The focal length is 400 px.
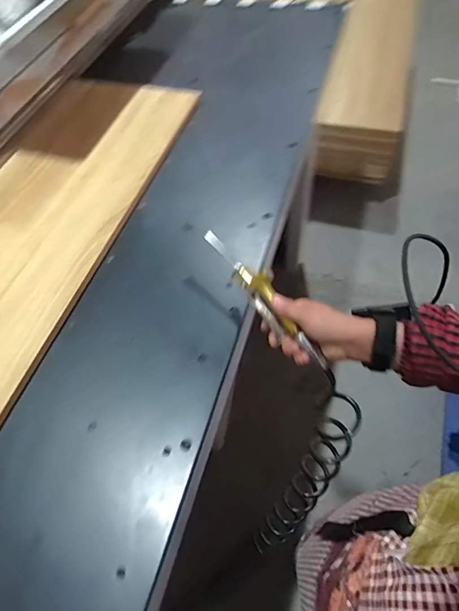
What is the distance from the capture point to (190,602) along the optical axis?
86.0 centimetres

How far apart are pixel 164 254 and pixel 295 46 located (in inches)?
28.29

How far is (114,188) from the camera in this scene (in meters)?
0.70

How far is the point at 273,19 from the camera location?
1089mm

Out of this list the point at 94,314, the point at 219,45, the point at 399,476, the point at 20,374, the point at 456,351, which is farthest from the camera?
the point at 399,476

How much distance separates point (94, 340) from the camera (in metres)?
0.58

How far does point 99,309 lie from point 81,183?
259mm

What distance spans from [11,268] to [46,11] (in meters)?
0.43

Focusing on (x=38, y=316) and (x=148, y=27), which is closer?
(x=38, y=316)

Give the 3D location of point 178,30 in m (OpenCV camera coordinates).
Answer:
(-0.136, -0.731, 1.058)

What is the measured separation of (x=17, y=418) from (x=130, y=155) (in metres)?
0.51

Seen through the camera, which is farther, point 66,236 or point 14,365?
point 66,236

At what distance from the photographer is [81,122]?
2.760 feet

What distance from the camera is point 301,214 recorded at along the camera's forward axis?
1.41 meters

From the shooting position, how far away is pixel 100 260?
64.2 centimetres

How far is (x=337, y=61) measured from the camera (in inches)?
64.29

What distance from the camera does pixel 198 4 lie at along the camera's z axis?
113.4 centimetres

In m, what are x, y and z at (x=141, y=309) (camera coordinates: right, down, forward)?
(-0.134, 0.006, 0.603)

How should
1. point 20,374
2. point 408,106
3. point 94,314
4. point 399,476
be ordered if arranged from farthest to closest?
1. point 408,106
2. point 399,476
3. point 94,314
4. point 20,374

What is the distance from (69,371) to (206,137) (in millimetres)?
530

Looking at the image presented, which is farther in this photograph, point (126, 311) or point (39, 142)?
point (39, 142)

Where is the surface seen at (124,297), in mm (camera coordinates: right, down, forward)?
(-162, -12, 614)

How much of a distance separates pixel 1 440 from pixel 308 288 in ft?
4.29
